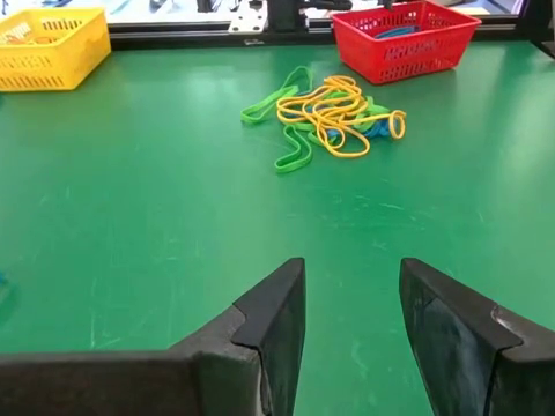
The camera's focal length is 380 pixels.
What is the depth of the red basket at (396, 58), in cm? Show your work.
Actual size: about 16.4 cm
Opposite edges: (338, 51), (474, 30)
Size in pixels = sqrt((474 - 338)^2 + (51 - 30)^2) = 138 px
Distance from the camera = focal length * actual size / size in pixels = 380 * 16.4 / 138 = 45.2 cm
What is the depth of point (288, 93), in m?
0.402
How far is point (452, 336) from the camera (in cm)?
7.3
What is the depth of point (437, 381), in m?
0.081
